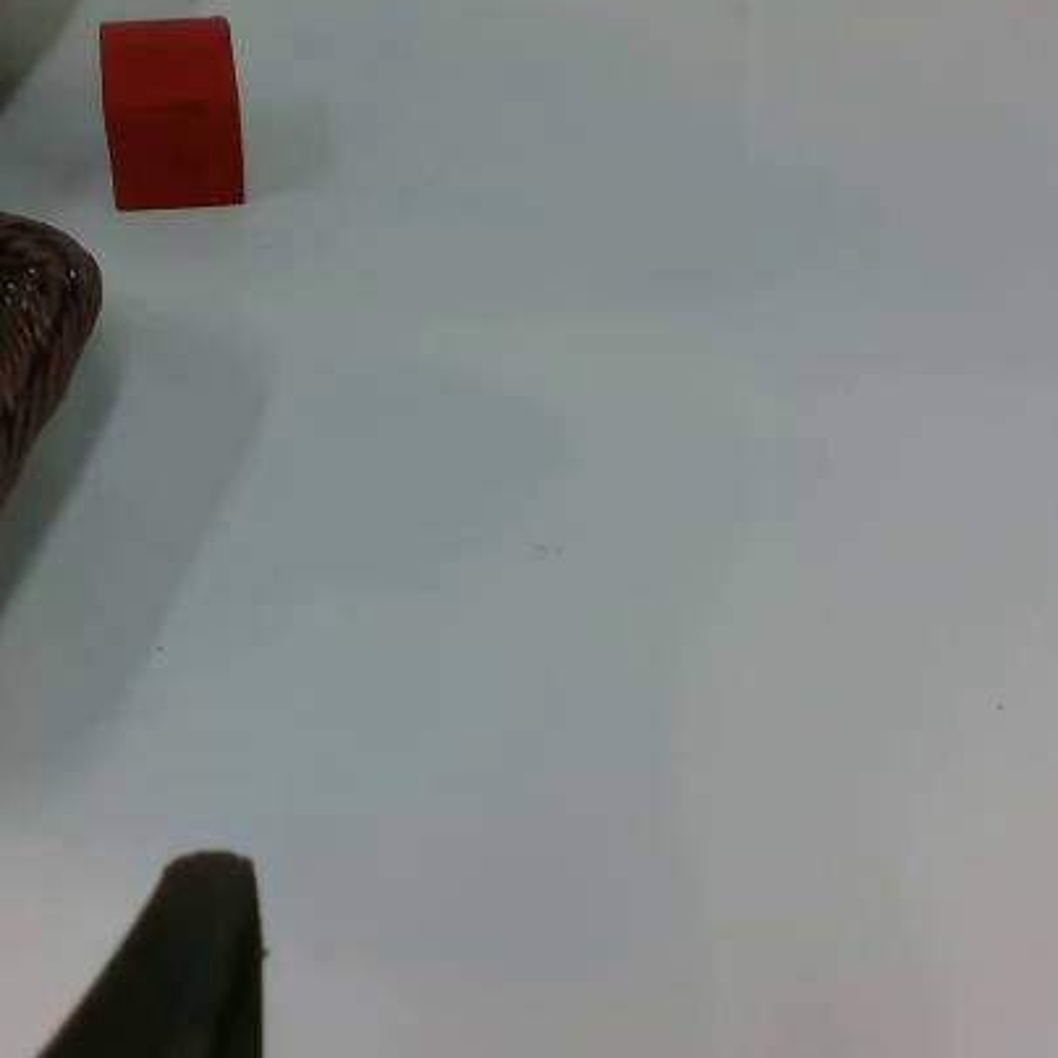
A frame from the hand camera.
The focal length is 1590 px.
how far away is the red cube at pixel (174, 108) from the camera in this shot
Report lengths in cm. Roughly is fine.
56 cm
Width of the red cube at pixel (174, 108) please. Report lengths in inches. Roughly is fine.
2 in
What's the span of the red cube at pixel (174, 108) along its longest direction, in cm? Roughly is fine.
7 cm
